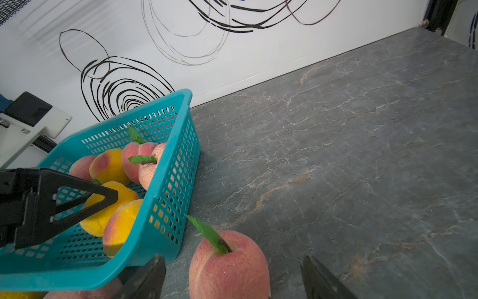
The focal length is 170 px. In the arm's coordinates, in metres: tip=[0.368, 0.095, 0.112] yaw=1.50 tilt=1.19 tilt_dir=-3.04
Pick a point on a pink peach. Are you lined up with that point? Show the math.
Pink peach: pixel (227, 269)
Going straight down, the gripper lands at: (267, 263)
Error right in the image ≈ -0.025 m
Error up in the image ≈ -0.006 m
Image right, in the arm's axes = (cos(yaw), sin(yaw)) = (cos(1.50), sin(1.50)) = (0.071, 0.997)
Image up, in the arm's axes = (-sin(yaw), cos(yaw)) = (-0.997, 0.071)
Move = error right × image right + error up × image up = -0.025 × (0.071, 0.997) + (-0.006) × (-0.997, 0.071) = (0.004, -0.025) m
Goal = tip + move = (0.368, 0.095) + (0.004, -0.025) = (0.372, 0.070) m
Length of the move = √(0.004² + (-0.025)²) = 0.025 m
Lined up (within 0.02 m)? 0.025 ≥ 0.02, so no
